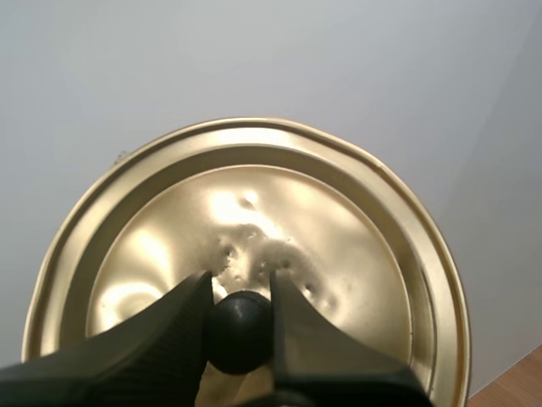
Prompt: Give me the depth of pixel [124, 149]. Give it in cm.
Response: It's roughly 38.5 centimeters from the lens.

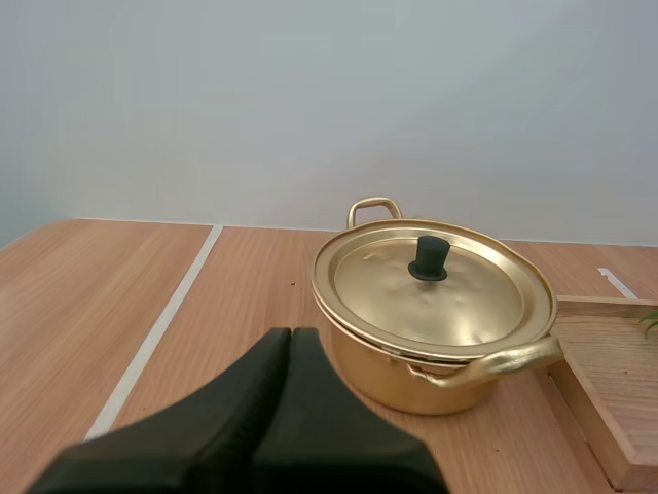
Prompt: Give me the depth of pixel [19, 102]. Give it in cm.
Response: It's roughly 43.1 centimeters from the lens.

